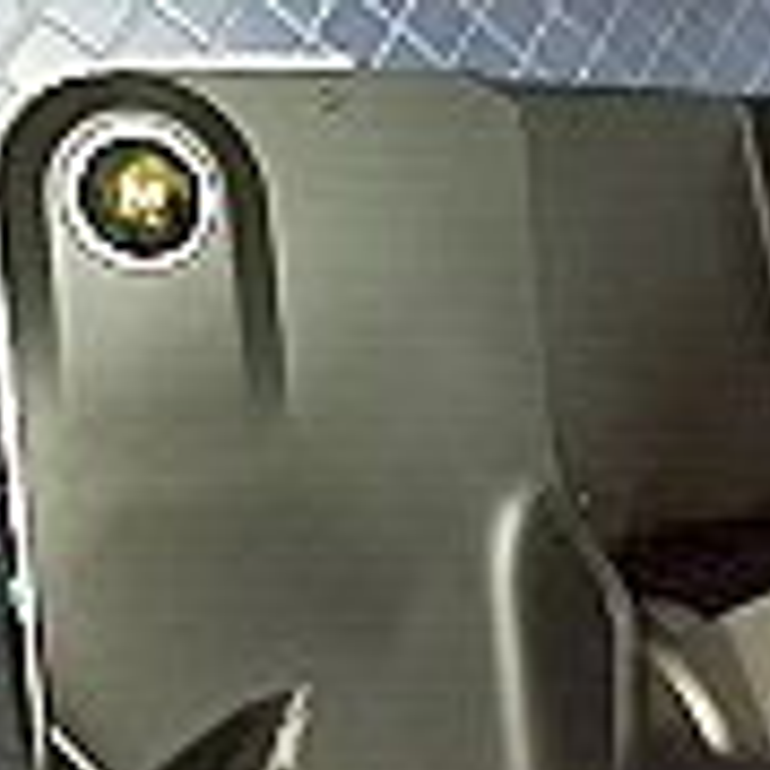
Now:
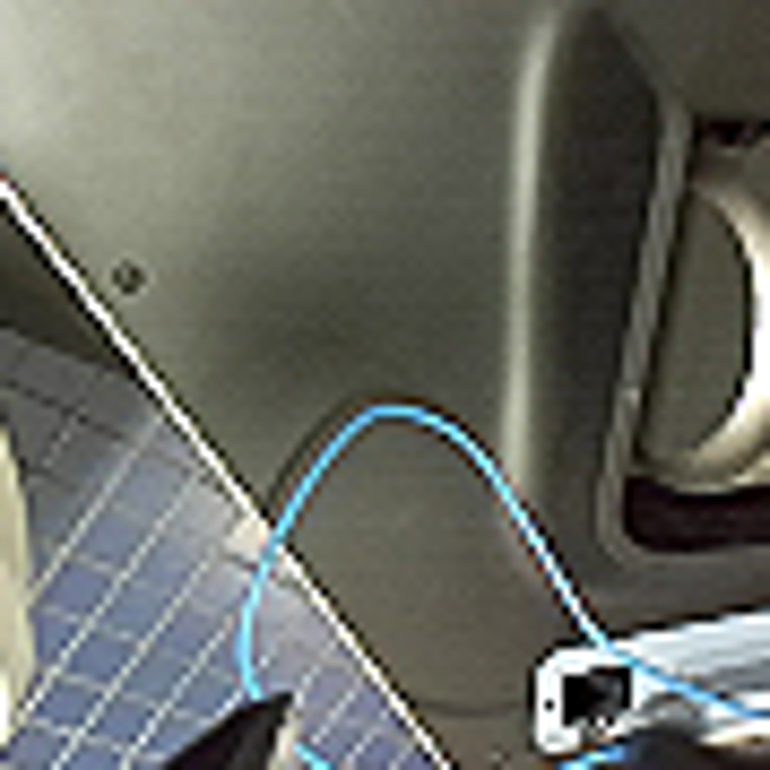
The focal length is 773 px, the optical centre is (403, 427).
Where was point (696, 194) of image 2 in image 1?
[650, 661]
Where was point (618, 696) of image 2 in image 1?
out of view
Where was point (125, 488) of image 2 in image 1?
out of view
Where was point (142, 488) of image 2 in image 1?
out of view
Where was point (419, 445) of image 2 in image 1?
out of view
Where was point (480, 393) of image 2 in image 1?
out of view
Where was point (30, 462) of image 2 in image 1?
out of view
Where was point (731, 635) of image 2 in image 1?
out of view
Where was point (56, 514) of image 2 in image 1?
out of view
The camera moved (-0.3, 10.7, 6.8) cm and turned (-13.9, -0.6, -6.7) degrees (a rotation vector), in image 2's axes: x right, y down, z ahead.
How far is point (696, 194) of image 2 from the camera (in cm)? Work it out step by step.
In image 1: (650, 661)
Lens distortion: small
Corrected for the turn = (650, 661) rotated by (13.9, 0.6, 6.7) degrees = (630, 494)
Shift in y = 494 − 194 = 300 px
Pixels from centre = 494 − 427 = 67 px
Depth = (focal length × move down − pixels from centre × move ahead) ÷ shift = (773 × 10.7 − 67 × 6.8) ÷ 300 = (8271.1 − 455.6) ÷ 300 = 7815.5 ÷ 300 = 26.1 cm
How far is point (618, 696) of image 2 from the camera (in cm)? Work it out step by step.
In image 1: out of view, so can't triangulate
Depth by eye ≈ 36.7 cm
